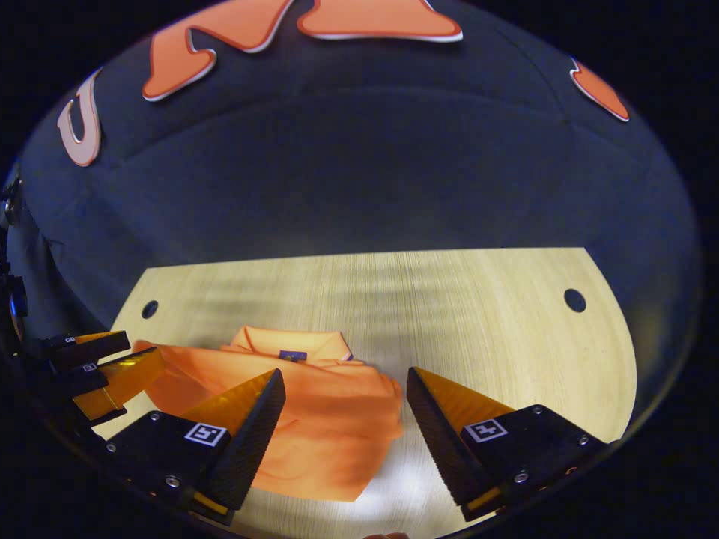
Estimate the camera's range to the surface at (417, 264).
A. 16.4in
B. 8.6in
-> A
Please determine whether the surface at (281, 452) is closer to the camera than the surface at (237, 439).
A. No
B. Yes
-> A
Between the shirt @ (338, 412) and the surface at (304, 211), what's the distance?
A. 23.6in
B. 6.6in
C. 12.5in
-> C
Depth to the shirt @ (338, 412), please.
A. 9.3in
B. 6.6in
-> A
I want to know how far the surface at (237, 439) is from the surface at (281, 452).
A. 4.5in
B. 9.0in
C. 2.3in
-> B
In this picture, how far from the camera is the surface at (304, 211)?
A. 8.8in
B. 33.3in
C. 21.3in
D. 13.7in
-> D
Report the depth value at the surface at (452, 399).
A. 11.4in
B. 19.9in
C. 3.7in
D. 6.5in
-> C
